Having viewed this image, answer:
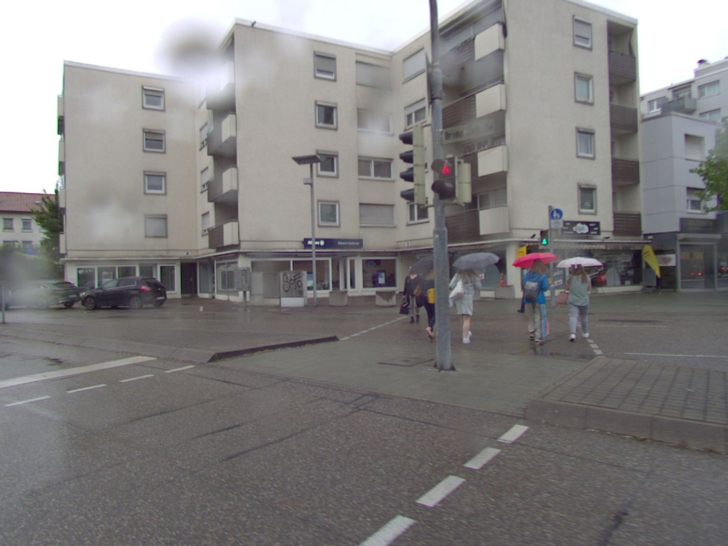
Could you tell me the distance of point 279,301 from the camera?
71.1 feet

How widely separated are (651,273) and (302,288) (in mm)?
19319

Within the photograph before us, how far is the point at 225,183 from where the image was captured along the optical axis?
26.7m

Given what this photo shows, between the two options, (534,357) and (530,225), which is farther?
(530,225)

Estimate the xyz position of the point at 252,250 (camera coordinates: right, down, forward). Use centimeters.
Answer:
(-590, -114, 2632)

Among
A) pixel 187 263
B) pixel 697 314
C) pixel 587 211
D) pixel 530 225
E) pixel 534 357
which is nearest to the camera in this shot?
pixel 534 357

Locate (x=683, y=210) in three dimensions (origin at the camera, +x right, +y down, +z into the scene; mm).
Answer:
(16548, -3190, 28272)

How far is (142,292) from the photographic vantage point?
22.0 m

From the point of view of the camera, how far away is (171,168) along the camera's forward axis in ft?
108

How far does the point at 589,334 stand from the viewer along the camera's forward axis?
11.0m

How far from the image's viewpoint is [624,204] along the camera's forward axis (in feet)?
97.8

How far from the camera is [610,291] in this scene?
27504 mm

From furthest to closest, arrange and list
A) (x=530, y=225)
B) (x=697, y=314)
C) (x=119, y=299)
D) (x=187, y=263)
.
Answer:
(x=187, y=263), (x=530, y=225), (x=119, y=299), (x=697, y=314)

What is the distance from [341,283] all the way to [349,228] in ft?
10.4

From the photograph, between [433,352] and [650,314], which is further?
[650,314]

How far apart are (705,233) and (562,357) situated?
25943 millimetres

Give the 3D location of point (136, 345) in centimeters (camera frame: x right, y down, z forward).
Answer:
(-425, 131, 914)

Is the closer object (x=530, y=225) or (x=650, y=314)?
(x=650, y=314)

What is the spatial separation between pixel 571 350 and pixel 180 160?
96.6 feet

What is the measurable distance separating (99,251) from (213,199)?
846cm

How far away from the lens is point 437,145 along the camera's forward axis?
7.09m

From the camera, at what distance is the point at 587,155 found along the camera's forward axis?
88.1 ft

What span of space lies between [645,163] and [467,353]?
24017 millimetres
